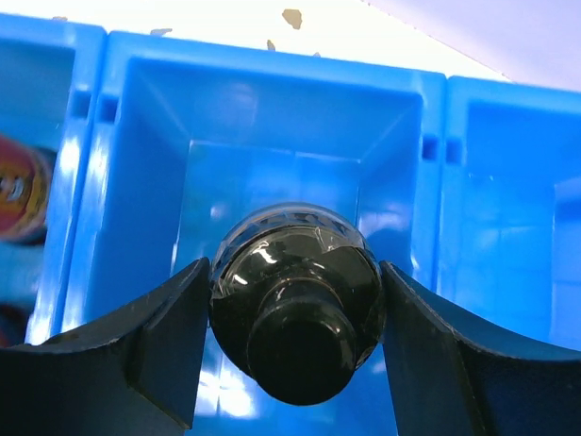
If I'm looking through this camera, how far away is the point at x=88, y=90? Around 15.9 cm.
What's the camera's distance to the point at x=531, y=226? Around 27.4 cm.
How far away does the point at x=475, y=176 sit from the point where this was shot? Around 27.5 cm.
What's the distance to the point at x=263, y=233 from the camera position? Around 12.3 cm.
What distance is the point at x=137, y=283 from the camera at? Around 20.0 cm.
